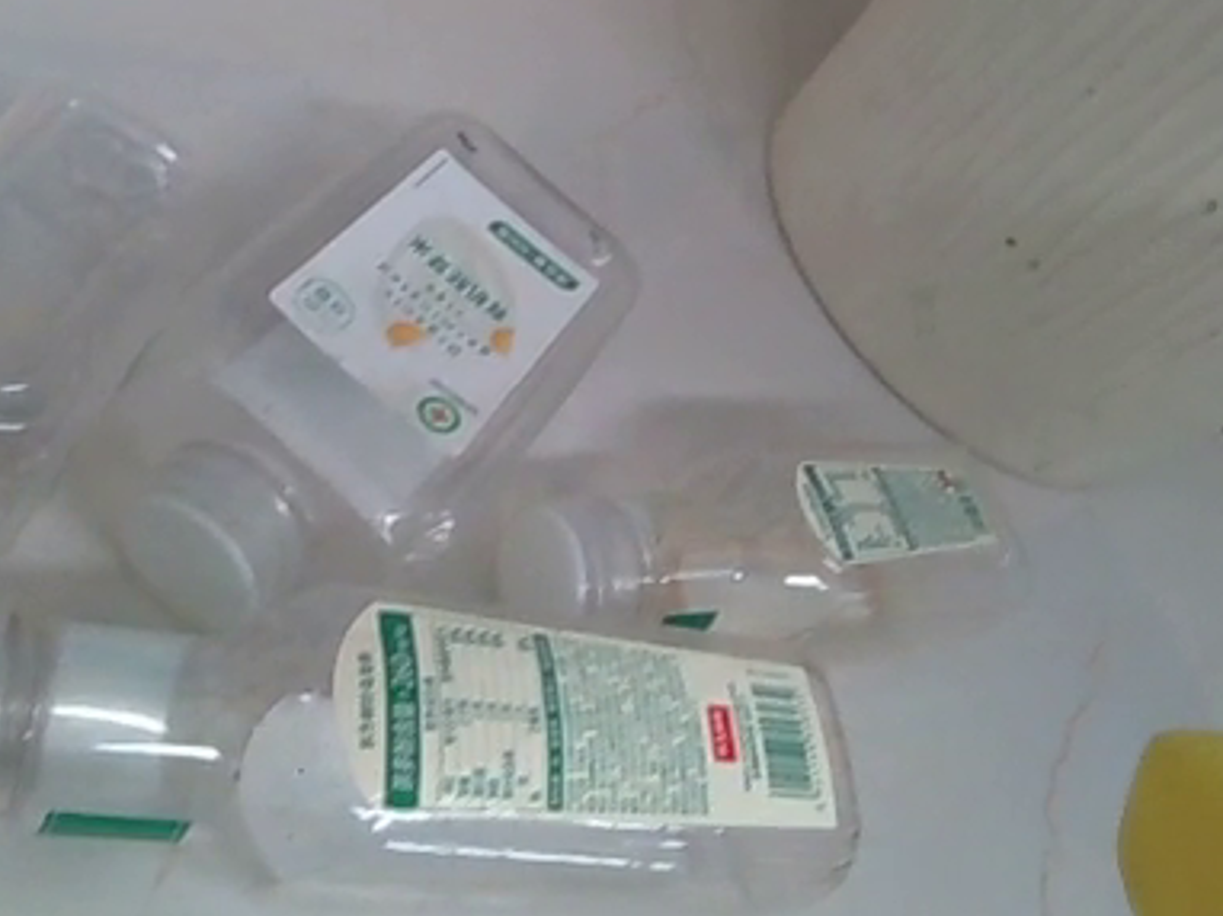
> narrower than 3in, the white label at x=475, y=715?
Yes
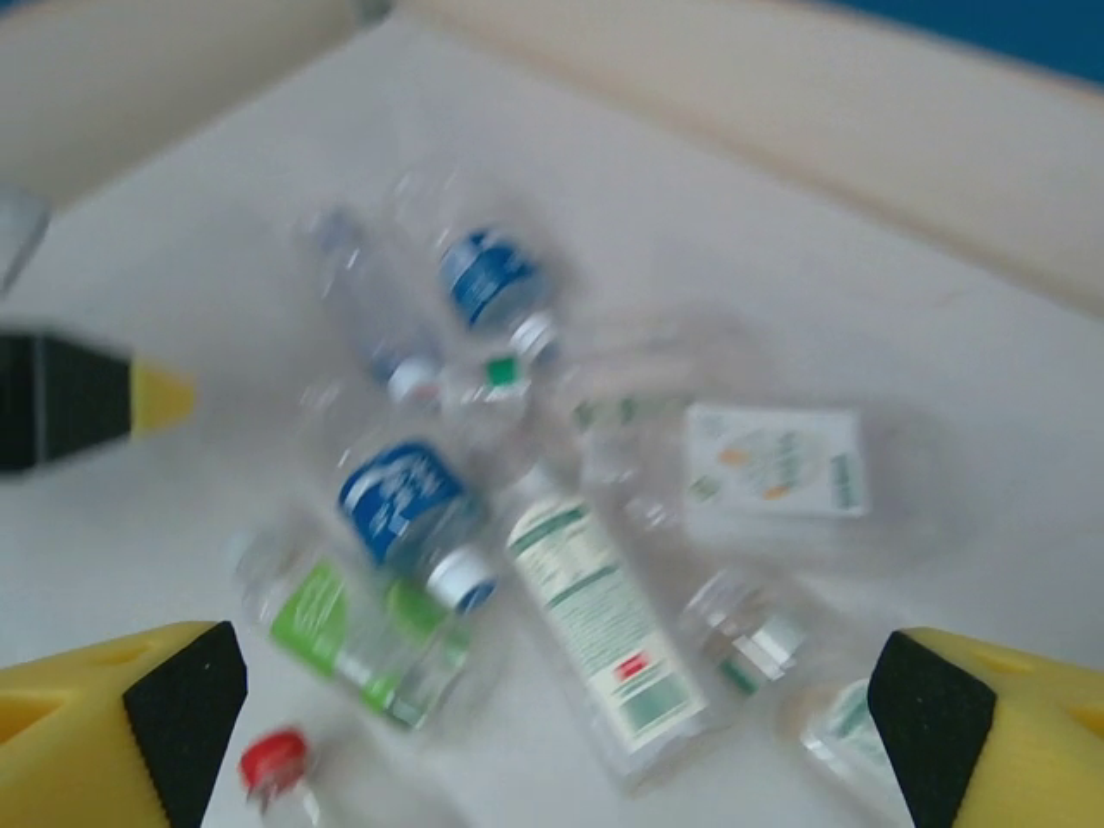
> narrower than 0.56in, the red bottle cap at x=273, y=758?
No
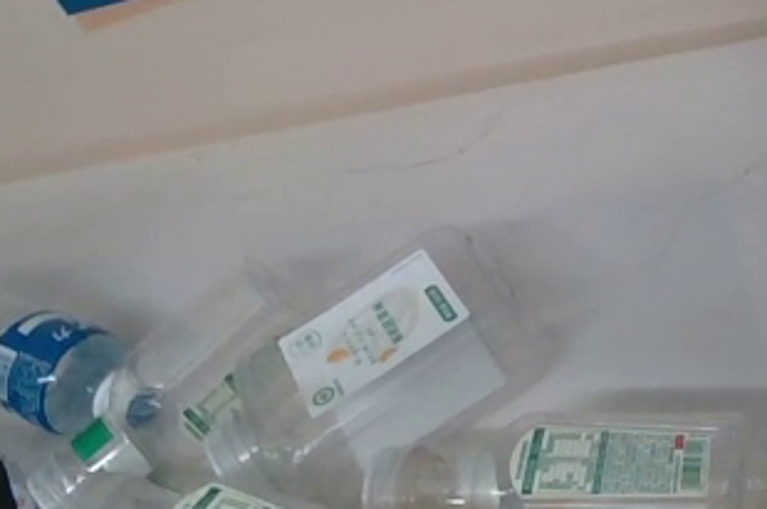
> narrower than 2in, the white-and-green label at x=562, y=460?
Yes
